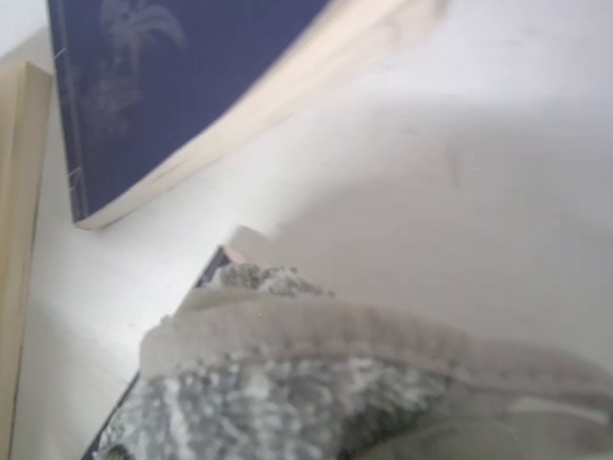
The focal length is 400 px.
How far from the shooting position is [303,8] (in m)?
0.102

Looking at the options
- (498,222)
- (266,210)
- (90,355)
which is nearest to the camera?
(498,222)

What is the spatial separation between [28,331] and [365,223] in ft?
0.512

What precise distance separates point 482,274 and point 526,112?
0.099ft

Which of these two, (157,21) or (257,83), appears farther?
(157,21)

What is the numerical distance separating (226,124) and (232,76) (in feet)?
0.038

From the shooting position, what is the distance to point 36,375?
153 millimetres

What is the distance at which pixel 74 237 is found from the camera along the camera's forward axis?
150 mm

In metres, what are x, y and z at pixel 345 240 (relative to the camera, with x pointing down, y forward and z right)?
(0.003, 0.101, 0.009)

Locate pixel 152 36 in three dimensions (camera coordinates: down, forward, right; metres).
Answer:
(-0.057, 0.128, -0.050)

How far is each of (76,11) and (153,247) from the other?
9.6 cm

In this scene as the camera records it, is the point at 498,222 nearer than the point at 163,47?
Yes

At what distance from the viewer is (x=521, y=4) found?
9.4 centimetres

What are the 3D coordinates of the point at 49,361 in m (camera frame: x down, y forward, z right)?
(0.052, 0.149, -0.109)

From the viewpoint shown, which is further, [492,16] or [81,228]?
[81,228]

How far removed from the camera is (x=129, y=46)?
134 mm

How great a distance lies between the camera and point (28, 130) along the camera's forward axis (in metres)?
0.165

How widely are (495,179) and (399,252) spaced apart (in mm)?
22

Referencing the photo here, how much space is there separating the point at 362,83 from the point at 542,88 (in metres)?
0.036

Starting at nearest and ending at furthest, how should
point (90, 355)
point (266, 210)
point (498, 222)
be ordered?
point (498, 222)
point (266, 210)
point (90, 355)

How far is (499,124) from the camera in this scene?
9.2 centimetres

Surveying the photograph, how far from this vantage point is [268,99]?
4.32 inches

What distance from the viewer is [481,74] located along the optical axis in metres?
0.095
